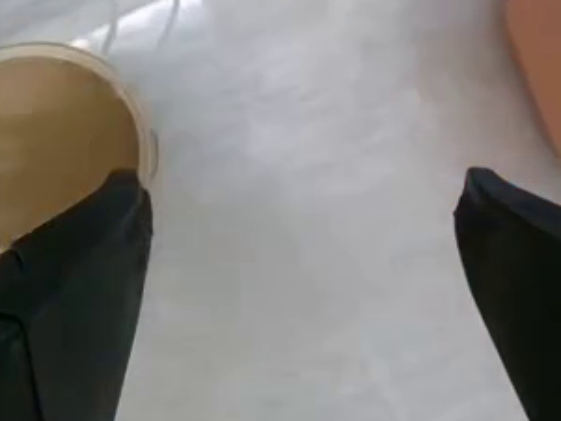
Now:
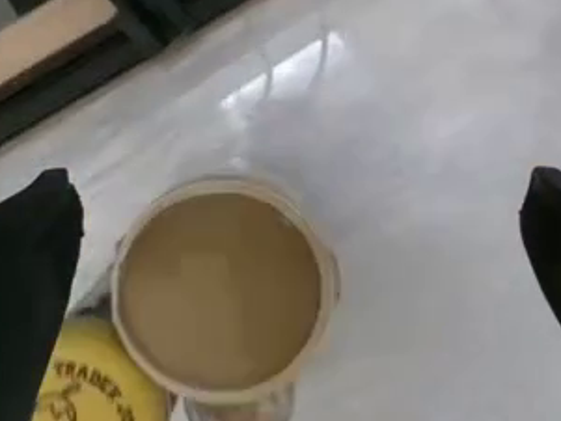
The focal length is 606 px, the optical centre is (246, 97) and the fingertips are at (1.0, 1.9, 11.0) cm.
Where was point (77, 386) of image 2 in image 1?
out of view
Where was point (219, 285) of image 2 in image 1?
[34, 152]
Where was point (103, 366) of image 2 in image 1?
out of view
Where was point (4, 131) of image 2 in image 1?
out of view
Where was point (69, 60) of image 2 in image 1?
out of view
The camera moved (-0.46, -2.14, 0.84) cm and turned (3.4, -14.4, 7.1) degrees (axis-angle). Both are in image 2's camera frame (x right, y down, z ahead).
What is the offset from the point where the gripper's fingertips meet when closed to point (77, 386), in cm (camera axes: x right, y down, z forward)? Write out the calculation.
Same point in image 1: out of view, so can't triangulate
Depth ≈ 15.8 cm
Right of the camera = (x − centre x) × depth ÷ focal length = (77 − 246) × 15.8 ÷ 606 = -4.4 cm
Down from the camera = (y − centre y) × depth ÷ focal length = (386 − 97) × 15.8 ÷ 606 = 7.5 cm
Offset = (right, down, depth) − fingertips = (-4.4, 7.5, 15.8) − (1.0, 1.9, 11.0) = (-5.4, 5.6, 4.8) cm
Would closing now pinch that exact spot? no
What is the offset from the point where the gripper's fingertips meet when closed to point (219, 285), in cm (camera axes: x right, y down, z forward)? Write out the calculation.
Same point in image 1: (34, 152)
Lens distortion: small
With the camera's turn undone = (34, 152) rotated by (-3.4, 14.4, -7.1) degrees = (203, 200)
Disparity in y = 200 − 285 = -85 px
Pixels from centre = 200 − 97 = 103 px
Depth = (focal length × move down − pixels from centre × move ahead) ÷ disparity = (606 × (-2.14) − 103 × 0.84) ÷ (-85) = (-1296.84 − 86.52) ÷ (-85) = -1383.36 ÷ (-85) = 16.3 cm
Right of the camera = (x − centre x) × depth ÷ focal length = (219 − 246) × 16.3 ÷ 606 = -0.7 cm
Down from the camera = (y − centre y) × depth ÷ focal length = (285 − 97) × 16.3 ÷ 606 = 5.1 cm
Offset = (right, down, depth) − fingertips = (-0.7, 5.1, 16.3) − (1.0, 1.9, 11.0) = (-1.7, 3.2, 5.3) cm
Would closing now pinch that exact spot? no
